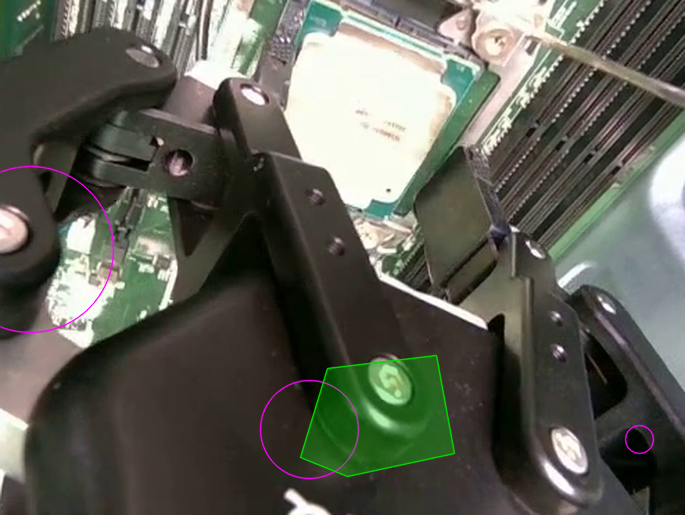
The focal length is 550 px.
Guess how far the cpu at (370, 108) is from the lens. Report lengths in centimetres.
14.1 cm.

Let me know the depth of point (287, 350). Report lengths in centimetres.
7.4 cm.

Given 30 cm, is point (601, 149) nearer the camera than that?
Yes.

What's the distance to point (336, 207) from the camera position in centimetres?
9.2 cm.

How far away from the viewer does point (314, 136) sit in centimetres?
14.6 cm.

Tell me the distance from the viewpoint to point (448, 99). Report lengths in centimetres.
14.1 cm.

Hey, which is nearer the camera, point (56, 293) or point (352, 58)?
Point (352, 58).

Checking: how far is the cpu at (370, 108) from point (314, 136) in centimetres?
1.7 cm.

